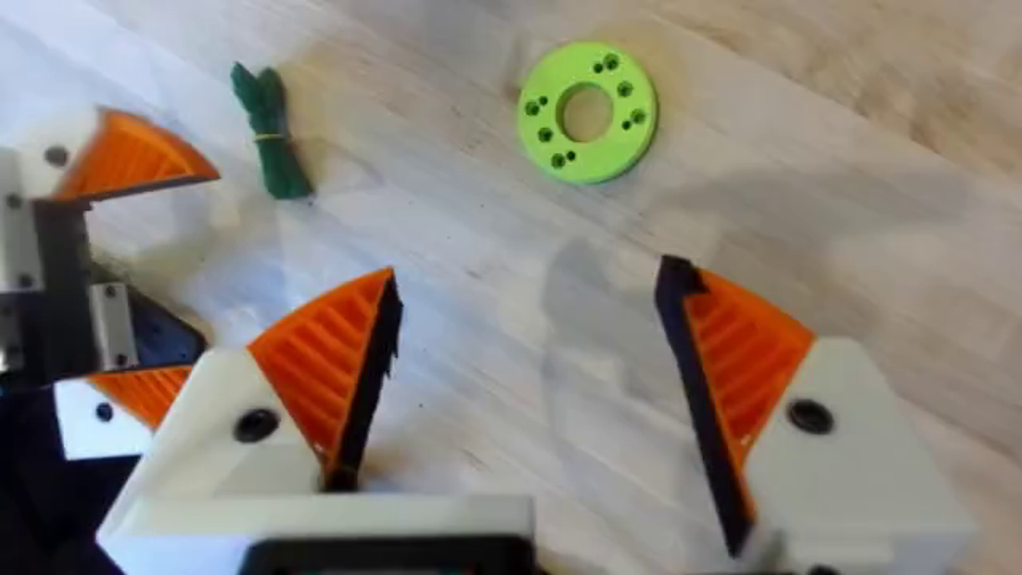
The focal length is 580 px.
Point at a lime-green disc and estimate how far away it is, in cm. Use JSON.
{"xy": [586, 111], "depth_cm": 39.5}
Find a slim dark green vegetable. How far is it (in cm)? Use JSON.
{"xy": [269, 130], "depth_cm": 43.6}
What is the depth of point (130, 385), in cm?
30.5
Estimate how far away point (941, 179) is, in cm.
35.8
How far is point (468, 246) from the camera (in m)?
0.434
